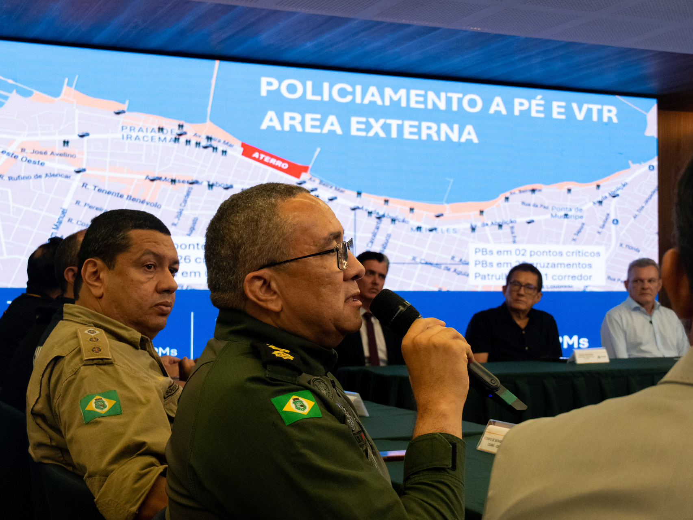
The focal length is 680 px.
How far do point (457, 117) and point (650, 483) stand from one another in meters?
6.04

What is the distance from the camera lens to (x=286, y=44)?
5502 millimetres

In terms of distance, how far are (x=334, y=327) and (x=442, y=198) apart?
525 cm

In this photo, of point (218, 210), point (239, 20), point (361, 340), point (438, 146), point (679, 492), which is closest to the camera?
point (679, 492)

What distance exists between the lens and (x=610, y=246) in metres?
6.73

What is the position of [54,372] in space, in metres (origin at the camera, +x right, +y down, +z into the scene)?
(-0.65, 0.25, 1.51)

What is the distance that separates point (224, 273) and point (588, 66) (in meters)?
5.84

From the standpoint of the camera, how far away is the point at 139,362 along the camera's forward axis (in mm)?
1678

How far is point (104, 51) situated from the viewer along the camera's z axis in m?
5.41

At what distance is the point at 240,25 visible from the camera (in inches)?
201

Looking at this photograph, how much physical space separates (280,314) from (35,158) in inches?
187

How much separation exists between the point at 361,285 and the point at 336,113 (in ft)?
7.16

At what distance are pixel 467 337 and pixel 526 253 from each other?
2245mm

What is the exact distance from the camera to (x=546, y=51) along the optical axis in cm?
581

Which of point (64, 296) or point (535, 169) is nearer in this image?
point (64, 296)

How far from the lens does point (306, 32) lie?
17.3ft

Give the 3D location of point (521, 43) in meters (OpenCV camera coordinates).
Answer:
(1.44, -1.78, 5.62)

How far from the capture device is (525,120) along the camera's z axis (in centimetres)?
653

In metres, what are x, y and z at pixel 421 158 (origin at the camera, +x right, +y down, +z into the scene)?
(0.68, -0.93, 6.21)

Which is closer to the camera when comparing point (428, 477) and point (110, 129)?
point (428, 477)

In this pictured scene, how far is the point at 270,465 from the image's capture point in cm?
89

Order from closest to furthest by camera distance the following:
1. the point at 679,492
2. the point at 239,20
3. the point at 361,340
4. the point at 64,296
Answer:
the point at 679,492 → the point at 64,296 → the point at 361,340 → the point at 239,20

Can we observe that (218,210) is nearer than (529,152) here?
Yes
